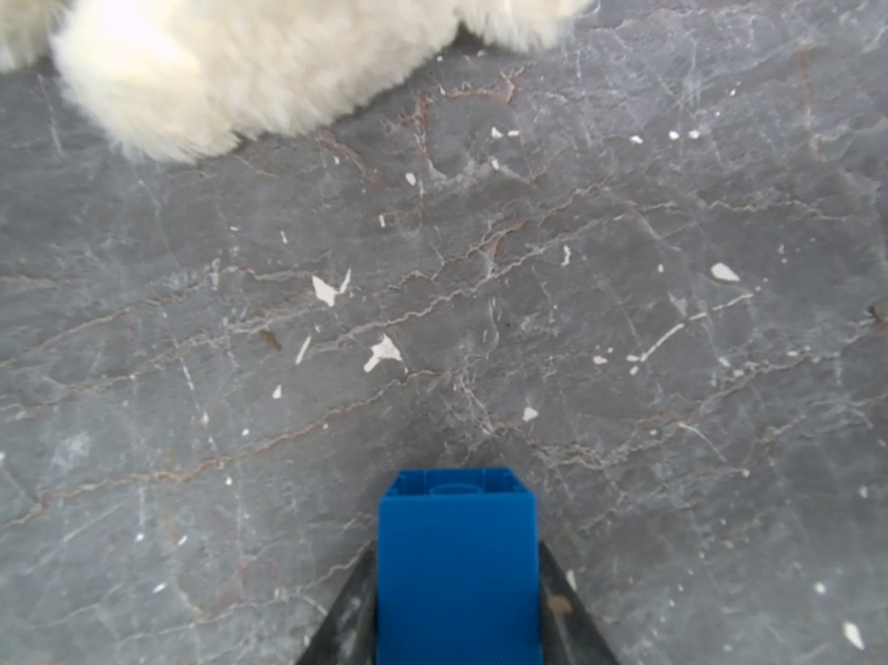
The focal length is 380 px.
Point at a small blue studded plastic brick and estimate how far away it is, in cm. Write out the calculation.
Position in the image: (459, 567)
Endpoints: (377, 574), (538, 574)
Span in the image = 538 - 377 = 161 px
Physical span ~ 3.1 cm
Depth = focal length * physical span / span in the image = 380 * 3.1 / 161 = 7.3 cm
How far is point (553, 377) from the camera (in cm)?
11.4
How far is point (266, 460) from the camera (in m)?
0.104
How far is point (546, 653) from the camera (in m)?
0.068
